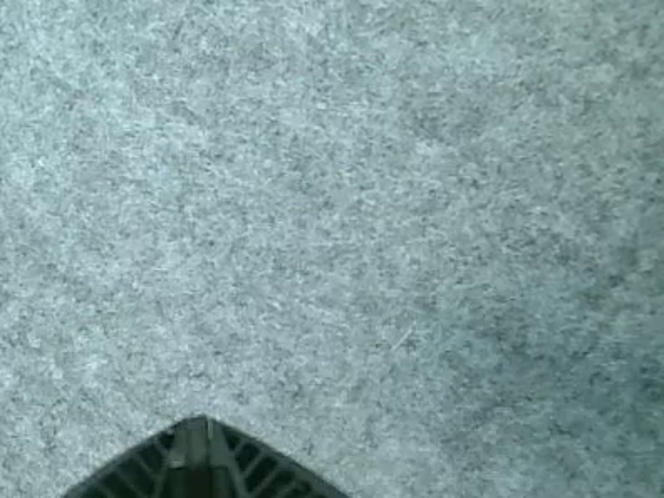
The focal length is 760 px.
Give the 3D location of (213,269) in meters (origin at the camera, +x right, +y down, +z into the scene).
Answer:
(-0.035, 0.006, 0.221)

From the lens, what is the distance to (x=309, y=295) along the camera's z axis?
218mm

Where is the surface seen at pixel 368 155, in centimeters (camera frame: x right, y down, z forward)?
(1.0, -2.6, 21.8)

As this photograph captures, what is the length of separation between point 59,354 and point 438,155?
0.417 feet

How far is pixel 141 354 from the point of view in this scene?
222 mm

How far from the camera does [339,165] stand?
8.62 inches

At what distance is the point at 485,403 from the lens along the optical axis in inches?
8.36

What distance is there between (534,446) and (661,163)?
8.2 centimetres

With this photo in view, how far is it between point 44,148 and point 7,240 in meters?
0.03

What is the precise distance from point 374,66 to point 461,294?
68 mm

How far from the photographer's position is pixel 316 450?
0.22 metres

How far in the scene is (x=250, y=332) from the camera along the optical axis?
0.22m

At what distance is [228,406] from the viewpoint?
0.22 m

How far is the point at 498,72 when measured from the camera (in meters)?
0.22

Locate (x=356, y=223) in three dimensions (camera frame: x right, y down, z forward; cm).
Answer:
(0.7, -0.7, 21.8)

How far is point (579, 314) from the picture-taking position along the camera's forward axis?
212mm

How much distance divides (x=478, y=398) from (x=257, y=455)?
0.11 metres

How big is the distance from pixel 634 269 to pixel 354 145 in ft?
0.27
